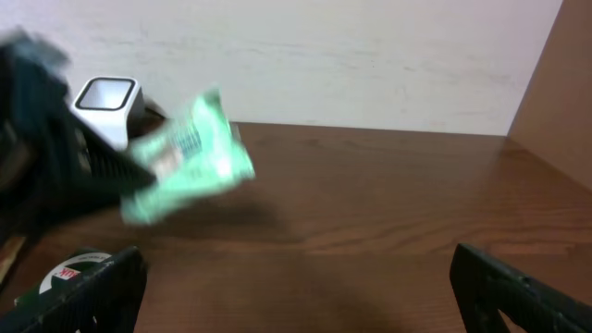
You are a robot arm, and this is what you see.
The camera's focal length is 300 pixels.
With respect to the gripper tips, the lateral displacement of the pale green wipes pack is 0.068 m left.
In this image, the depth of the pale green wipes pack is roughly 0.204 m.
